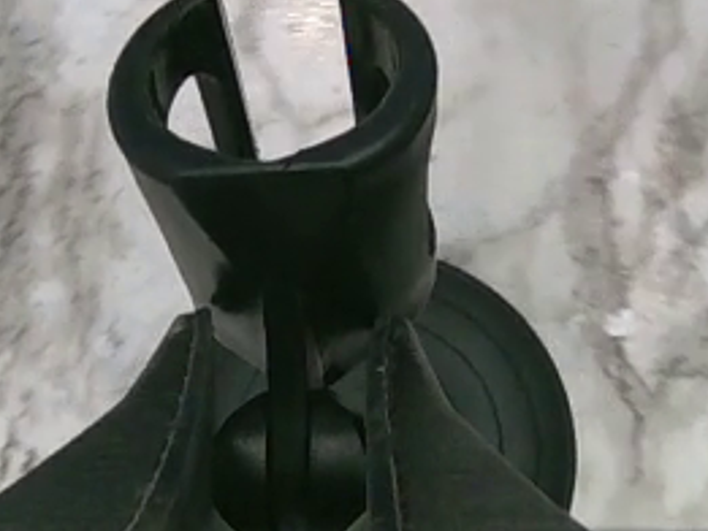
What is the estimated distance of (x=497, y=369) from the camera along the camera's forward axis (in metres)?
0.297

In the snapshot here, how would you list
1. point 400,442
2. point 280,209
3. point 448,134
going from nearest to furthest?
point 400,442 → point 280,209 → point 448,134

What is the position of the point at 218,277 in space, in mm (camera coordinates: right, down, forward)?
(-17, 1, 137)

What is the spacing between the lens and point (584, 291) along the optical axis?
0.309 meters

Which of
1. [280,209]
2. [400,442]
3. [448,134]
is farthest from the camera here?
[448,134]

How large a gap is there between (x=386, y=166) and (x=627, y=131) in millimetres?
207

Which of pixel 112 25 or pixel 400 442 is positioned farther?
pixel 112 25

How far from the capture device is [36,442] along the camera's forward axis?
30.2 cm

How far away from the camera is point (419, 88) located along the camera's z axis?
0.424 ft

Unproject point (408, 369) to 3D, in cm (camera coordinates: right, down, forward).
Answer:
(0.6, 1.2, 12.3)

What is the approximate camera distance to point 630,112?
0.317 metres

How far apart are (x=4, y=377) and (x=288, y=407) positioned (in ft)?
0.673

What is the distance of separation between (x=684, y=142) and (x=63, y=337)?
0.191 metres

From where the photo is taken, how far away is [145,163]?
12.5 centimetres

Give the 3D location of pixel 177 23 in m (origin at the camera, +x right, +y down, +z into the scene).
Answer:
(-0.023, -0.032, 0.139)

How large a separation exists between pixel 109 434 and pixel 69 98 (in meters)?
0.237

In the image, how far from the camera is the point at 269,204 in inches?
4.92

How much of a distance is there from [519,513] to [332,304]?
0.064m

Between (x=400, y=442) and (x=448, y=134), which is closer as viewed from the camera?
(x=400, y=442)

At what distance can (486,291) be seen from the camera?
301 millimetres

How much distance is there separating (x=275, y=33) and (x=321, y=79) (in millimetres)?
20

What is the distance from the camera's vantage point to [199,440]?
0.099 m

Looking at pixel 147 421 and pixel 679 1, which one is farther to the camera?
pixel 679 1
